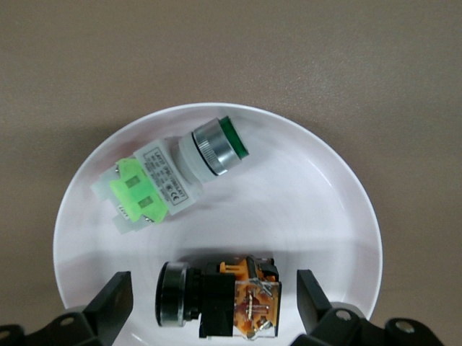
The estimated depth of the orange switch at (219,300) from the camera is 14.9 centimetres.
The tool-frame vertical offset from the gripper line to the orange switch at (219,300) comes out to 0.6 centimetres down.
